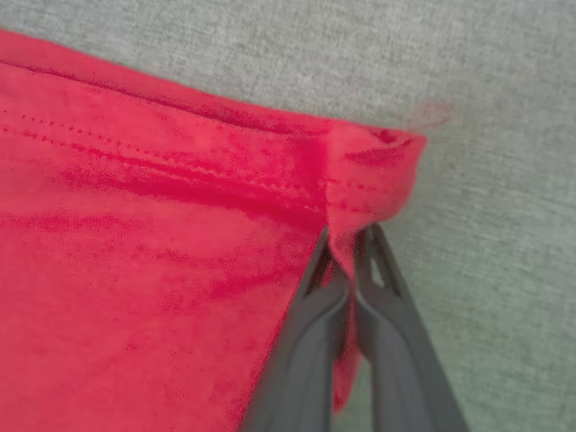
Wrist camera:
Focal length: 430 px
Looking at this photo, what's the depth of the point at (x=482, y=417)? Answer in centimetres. 9.8 cm.
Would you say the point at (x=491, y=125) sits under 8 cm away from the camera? No.
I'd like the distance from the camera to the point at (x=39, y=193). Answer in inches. 4.5 in.
